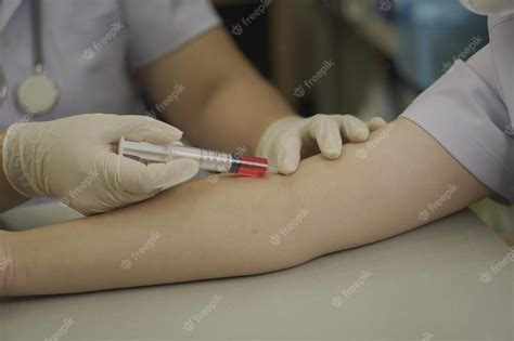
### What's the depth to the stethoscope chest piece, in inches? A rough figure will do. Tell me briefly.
Looks like 37 inches.

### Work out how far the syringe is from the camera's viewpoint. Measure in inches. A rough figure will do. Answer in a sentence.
It's about 30 inches away.

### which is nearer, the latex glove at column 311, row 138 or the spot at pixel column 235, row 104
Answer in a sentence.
The latex glove at column 311, row 138 is nearer.

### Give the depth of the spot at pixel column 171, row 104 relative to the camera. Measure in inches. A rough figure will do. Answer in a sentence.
I'd say 42 inches.

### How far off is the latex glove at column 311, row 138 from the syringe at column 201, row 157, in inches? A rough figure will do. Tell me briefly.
Straight line: 5 inches.

